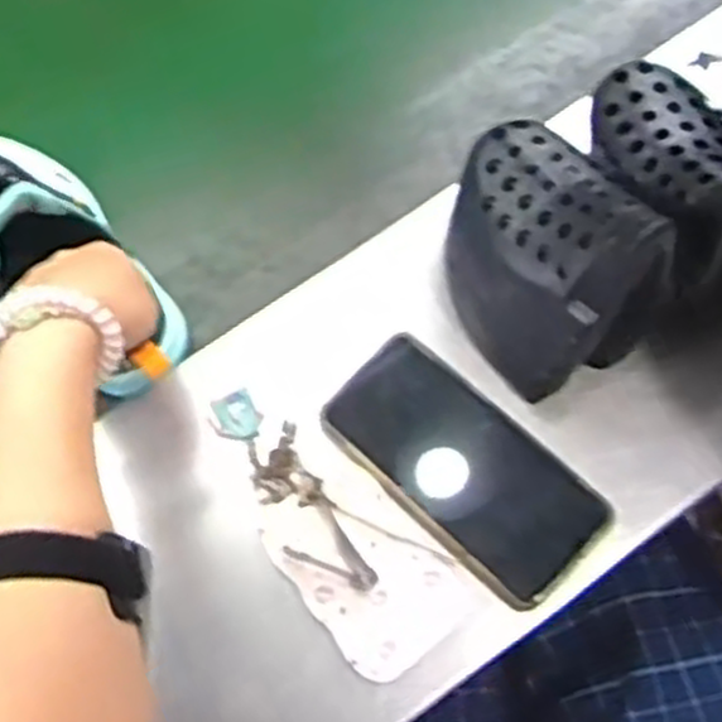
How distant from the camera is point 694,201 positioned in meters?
0.490

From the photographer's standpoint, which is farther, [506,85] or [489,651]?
[506,85]

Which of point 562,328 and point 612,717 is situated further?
point 612,717

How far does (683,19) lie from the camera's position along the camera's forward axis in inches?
27.26

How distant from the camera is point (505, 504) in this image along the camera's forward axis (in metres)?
0.528

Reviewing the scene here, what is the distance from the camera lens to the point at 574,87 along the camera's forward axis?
0.666m

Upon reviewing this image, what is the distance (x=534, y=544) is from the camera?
520 mm

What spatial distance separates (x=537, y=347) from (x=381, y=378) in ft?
0.293

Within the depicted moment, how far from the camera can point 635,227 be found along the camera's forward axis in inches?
18.63

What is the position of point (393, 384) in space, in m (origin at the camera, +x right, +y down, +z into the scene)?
(0.018, 0.013, 0.554)

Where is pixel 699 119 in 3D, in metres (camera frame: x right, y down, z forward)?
(0.179, -0.128, 0.522)

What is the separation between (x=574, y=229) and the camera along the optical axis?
49.0 cm

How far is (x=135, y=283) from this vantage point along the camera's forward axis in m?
0.483

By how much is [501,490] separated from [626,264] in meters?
0.139

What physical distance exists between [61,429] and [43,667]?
0.332ft

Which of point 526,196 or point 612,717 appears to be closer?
point 526,196

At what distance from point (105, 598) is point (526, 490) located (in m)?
0.247

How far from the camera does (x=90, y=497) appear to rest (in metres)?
0.401

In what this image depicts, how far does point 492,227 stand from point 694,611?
0.937ft

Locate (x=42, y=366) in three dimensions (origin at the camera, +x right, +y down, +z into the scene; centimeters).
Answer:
(-13.5, 0.2, 40.5)

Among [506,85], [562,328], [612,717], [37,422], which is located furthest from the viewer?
[506,85]

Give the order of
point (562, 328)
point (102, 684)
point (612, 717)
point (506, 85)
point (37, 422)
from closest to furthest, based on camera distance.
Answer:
point (102, 684) < point (37, 422) < point (562, 328) < point (612, 717) < point (506, 85)
